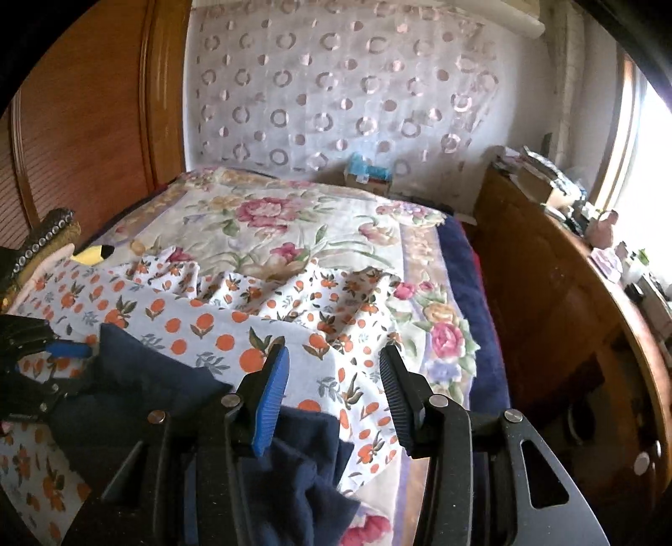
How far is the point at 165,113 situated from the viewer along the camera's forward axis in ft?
4.36

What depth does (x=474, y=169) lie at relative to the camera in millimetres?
1627

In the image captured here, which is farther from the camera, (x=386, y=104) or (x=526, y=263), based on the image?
(x=386, y=104)

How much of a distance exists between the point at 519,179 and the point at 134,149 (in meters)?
2.04

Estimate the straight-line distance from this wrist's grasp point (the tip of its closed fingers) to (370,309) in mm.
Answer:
530

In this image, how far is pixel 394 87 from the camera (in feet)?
4.42

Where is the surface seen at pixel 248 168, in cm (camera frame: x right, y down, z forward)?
(-66.2, -95.9, 187.4)

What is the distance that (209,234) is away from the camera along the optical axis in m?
0.91

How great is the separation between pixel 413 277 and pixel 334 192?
0.65m

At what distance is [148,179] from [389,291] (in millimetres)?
1210

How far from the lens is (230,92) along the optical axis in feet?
4.73

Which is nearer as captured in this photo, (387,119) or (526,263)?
(526,263)

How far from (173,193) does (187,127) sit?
117.3 cm

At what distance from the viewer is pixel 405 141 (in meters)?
1.60

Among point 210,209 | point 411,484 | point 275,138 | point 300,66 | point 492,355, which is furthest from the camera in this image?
point 275,138

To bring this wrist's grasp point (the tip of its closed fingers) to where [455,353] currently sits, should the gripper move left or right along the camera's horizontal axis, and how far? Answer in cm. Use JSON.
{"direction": "right", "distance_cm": 32.0}

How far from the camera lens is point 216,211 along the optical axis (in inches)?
40.41

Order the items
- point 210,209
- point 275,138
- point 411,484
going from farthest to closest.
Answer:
point 275,138 → point 210,209 → point 411,484

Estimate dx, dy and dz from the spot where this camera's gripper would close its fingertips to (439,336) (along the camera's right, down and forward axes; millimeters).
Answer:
(289, 89, 548)

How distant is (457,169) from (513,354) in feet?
4.36

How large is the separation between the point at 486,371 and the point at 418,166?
158.9cm

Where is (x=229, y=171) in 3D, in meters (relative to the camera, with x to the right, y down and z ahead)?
(-0.558, -0.640, 1.264)

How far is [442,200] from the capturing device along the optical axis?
6.025 feet

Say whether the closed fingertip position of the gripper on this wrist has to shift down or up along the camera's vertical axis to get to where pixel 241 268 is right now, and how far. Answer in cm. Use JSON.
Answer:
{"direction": "up", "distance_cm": 10.6}

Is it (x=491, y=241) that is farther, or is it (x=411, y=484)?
(x=491, y=241)

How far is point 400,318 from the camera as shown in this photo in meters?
0.71

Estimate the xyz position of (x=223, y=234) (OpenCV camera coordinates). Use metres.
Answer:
(-0.403, -0.206, 0.918)
